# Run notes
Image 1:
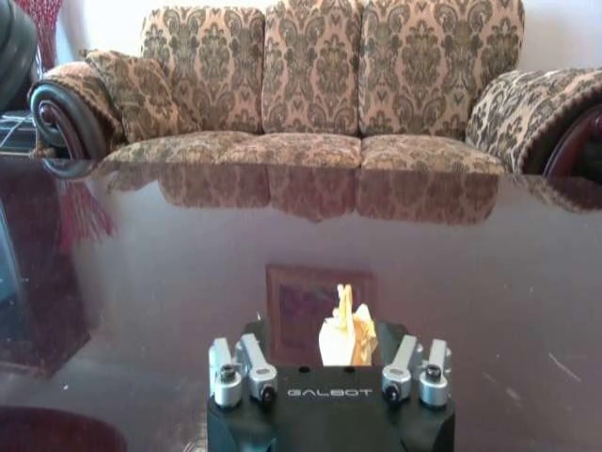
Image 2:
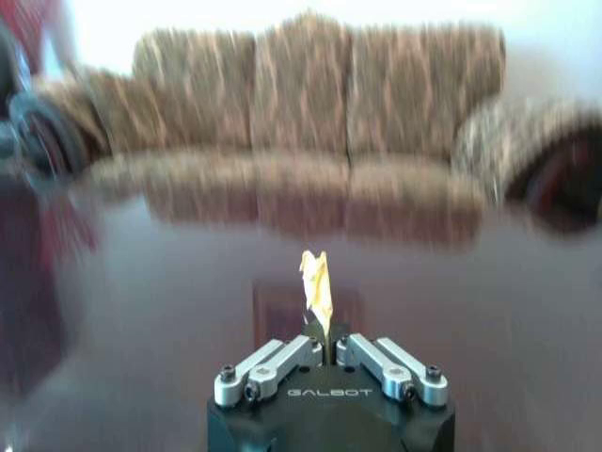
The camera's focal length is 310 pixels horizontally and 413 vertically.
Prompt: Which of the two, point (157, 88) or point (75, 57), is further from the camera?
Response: Point (75, 57)

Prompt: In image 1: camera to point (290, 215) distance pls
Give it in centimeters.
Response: 52.7 centimeters

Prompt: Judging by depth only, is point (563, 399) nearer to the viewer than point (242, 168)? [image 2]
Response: Yes

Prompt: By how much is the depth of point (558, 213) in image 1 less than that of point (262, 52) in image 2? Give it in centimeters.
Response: 119.4 centimeters

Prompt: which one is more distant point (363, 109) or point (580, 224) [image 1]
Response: Point (363, 109)

